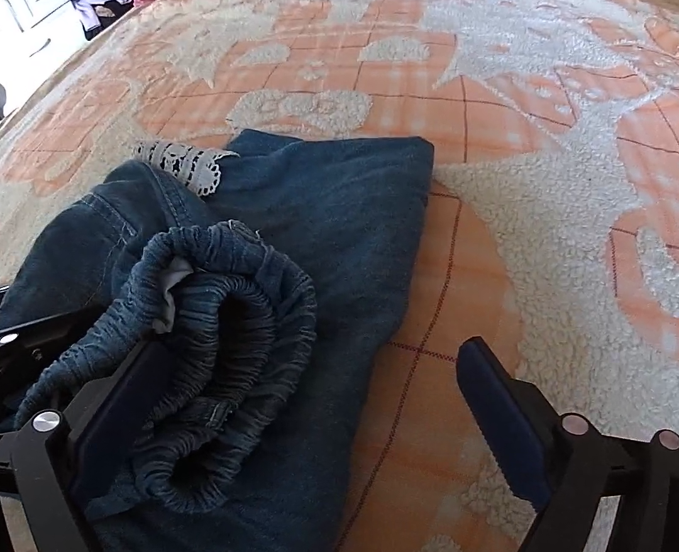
[INFO] measured depth of the cluttered dresser seen at (32, 4): 85cm
[INFO] real distance the point at (189, 537) to the pants seen at (327, 230): 12cm
[INFO] farther from lens, the gathered elastic waistband seen at (220, 343) or the pants seen at (327, 230): the pants
